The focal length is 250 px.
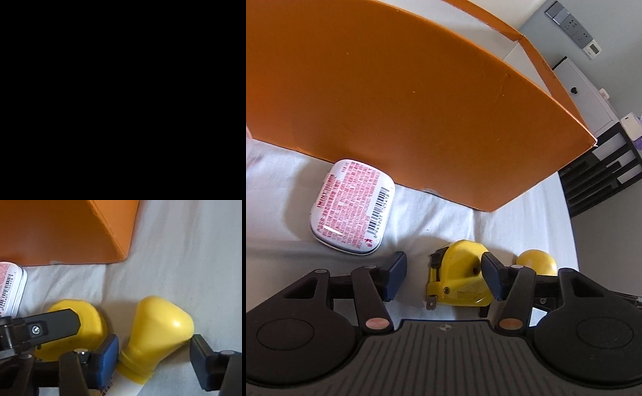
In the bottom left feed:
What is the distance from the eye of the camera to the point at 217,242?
0.188 metres

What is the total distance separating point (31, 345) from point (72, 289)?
80mm

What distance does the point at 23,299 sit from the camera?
22.8 cm

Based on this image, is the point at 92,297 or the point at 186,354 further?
the point at 92,297

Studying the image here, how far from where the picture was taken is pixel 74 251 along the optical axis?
200 millimetres

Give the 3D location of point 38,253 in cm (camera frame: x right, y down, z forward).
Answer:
(-7.1, -3.6, 21.1)

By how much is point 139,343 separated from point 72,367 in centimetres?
5.5

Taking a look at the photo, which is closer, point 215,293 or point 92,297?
point 215,293

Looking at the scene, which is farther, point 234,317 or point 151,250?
point 151,250

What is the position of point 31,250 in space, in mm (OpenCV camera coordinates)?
(-77, -39, 209)

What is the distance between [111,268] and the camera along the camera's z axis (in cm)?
21.0

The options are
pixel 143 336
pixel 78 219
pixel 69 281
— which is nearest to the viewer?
pixel 143 336

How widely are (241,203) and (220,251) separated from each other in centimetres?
5.4

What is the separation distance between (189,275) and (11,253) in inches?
6.20

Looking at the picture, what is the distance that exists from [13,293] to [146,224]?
0.437 ft

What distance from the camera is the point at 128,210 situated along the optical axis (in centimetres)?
20.0

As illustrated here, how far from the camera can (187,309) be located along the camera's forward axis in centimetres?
17.6

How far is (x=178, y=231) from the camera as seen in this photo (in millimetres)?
201

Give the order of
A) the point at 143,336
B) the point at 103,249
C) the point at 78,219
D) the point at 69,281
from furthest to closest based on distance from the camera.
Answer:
the point at 69,281 → the point at 103,249 → the point at 78,219 → the point at 143,336

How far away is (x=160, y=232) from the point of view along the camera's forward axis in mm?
207

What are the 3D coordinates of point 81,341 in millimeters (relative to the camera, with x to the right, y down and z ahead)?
(-28, 30, 178)

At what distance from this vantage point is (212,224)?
19.5 centimetres
